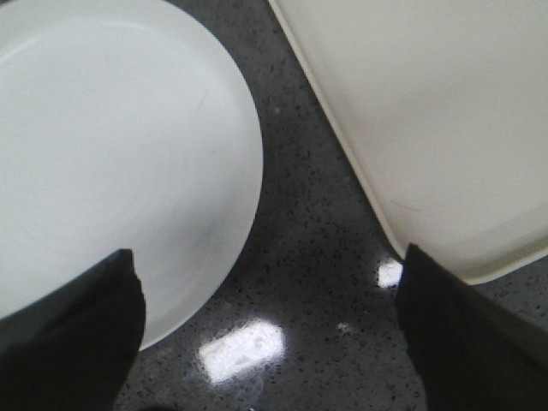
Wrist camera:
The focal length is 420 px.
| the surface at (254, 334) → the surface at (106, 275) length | 13 centimetres |
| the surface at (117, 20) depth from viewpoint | 22 centimetres |
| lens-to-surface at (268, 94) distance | 22 centimetres |
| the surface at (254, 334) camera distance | 20 centimetres |
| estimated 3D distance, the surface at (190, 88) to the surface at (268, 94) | 4 centimetres |
